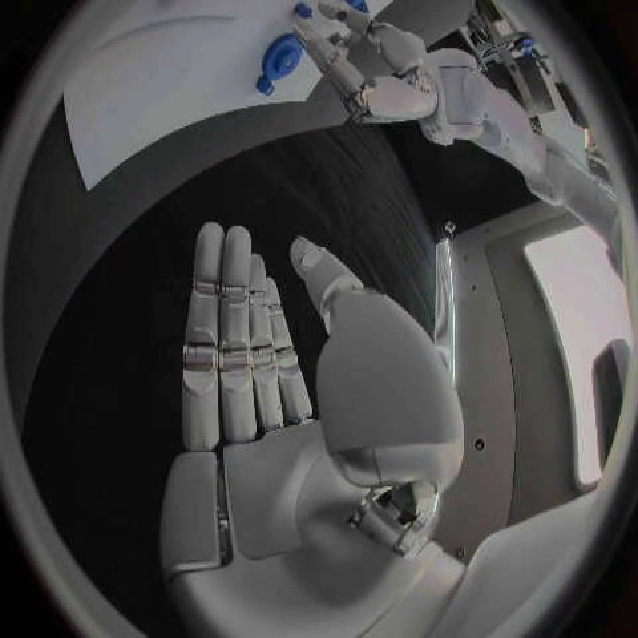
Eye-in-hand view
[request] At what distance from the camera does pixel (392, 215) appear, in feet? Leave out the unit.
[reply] 4.6
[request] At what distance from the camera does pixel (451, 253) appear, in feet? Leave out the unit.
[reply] 7.3
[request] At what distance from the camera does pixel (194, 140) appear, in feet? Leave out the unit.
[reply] 0.5
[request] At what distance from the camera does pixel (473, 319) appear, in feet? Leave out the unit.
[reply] 4.7
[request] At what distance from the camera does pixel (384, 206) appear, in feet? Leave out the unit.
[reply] 4.3
